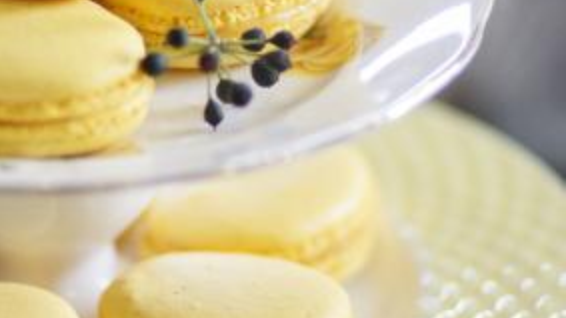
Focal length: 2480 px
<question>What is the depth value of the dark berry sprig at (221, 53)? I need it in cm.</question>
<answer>44.1 centimeters</answer>
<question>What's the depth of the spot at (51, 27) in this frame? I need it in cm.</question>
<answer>43.3 centimeters</answer>
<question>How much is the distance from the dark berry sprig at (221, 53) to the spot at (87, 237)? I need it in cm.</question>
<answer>5.2 centimeters</answer>
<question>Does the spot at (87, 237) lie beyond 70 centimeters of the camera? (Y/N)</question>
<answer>N</answer>
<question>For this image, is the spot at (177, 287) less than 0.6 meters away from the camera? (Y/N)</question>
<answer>Y</answer>
